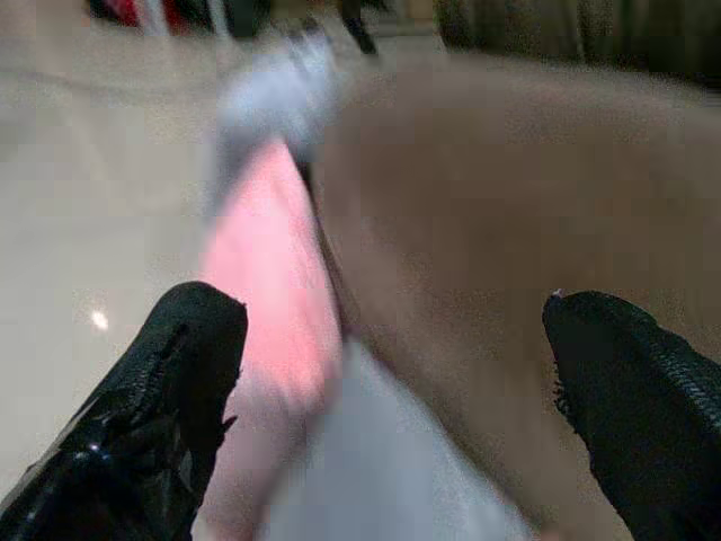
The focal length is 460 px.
[request] Quick one: depth of point [365, 221]?
[a] 51.9 cm
[b] 24.9 cm
[c] 17.3 cm
[d] 35.9 cm
[reply] [d] 35.9 cm
[request] So which is further, point [38, 268] or point [302, 139]?
[a] point [302, 139]
[b] point [38, 268]
[reply] [b] point [38, 268]
[request] Depth-wise, point [238, 227] or point [637, 33]: which comes first?
[a] point [238, 227]
[b] point [637, 33]
[reply] [a] point [238, 227]
